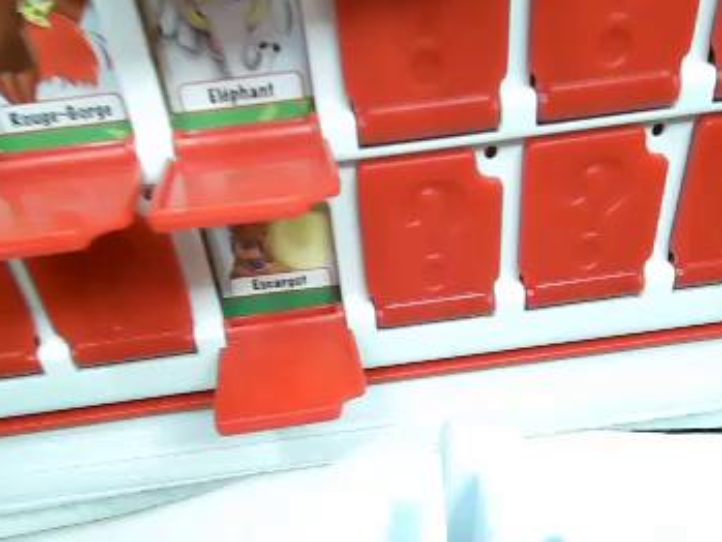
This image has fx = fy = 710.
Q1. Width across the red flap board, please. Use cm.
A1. About 2.8 centimeters.

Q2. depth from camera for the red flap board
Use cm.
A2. About 13.3 centimeters.

